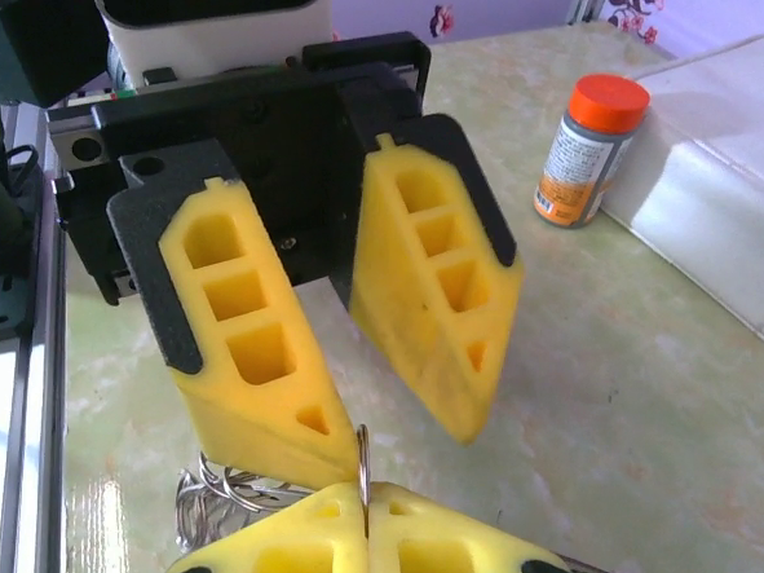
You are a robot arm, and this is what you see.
**Question:** How much should the claw move across and up or down to aim at the orange-capped bottle at (604,115)? Round it.
**Answer:** right by 17 cm; up by 5 cm

**Question:** How much more must the gripper move forward for its fingers to be level with the orange-capped bottle at (604,115)? Round it.
**Answer:** about 30 cm

